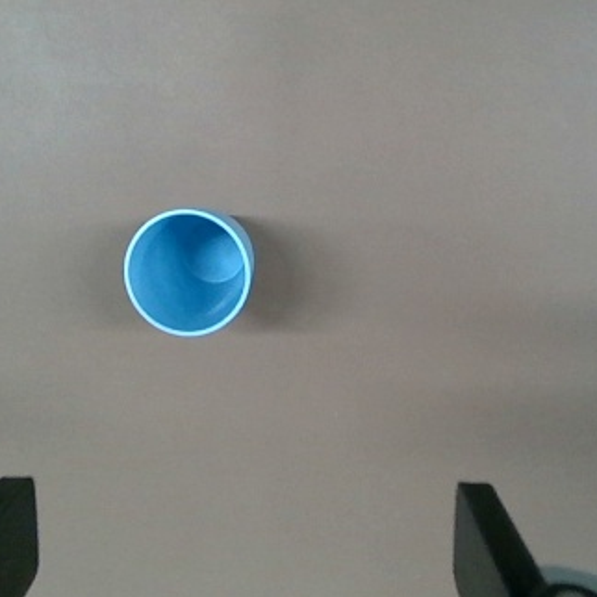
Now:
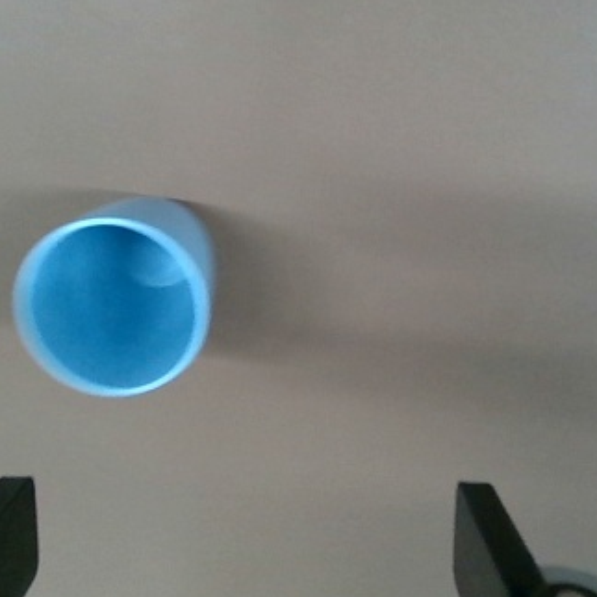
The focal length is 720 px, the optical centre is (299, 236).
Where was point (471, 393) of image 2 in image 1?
[467, 335]
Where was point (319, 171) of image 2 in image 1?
[323, 178]
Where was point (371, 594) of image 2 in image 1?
[418, 519]
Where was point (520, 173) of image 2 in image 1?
[470, 158]
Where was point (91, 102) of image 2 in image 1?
[155, 153]
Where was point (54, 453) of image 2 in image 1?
[153, 426]
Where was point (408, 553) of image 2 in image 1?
[442, 478]
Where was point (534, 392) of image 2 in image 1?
[517, 327]
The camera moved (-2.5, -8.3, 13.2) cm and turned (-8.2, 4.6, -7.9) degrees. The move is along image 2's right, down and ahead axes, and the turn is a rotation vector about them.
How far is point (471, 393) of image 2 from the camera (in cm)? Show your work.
Same point in image 1: (467, 335)
Lens distortion: small
Without the rotation = (467, 335) rotated by (8.2, -4.6, 7.9) degrees = (398, 249)
Shift in y = 249 - 393 = -144 px
Pixels from centre = 249 - 236 = 13 px
Depth = (focal length * move down - pixels from centre * move ahead) / shift = (720 * (-8.3) - 13 * 13.2) / (-144) = (-5976 - 171.6) / (-144) = -6147.6 / (-144) = 42.7 cm
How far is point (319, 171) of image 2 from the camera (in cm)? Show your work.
Same point in image 1: (323, 178)
Lens distortion: small
Without the rotation = (323, 178) rotated by (8.2, -4.6, 7.9) degrees = (280, 73)
Shift in y = 73 - 171 = -98 px
Pixels from centre = 73 - 236 = -163 px
Depth = (focal length * move down - pixels from centre * move ahead) / shift = (720 * (-8.3) - (-163) * 13.2) / (-98) = (-5976 - (-2151.6)) / (-98) = -3824.4 / (-98) = 39.0 cm
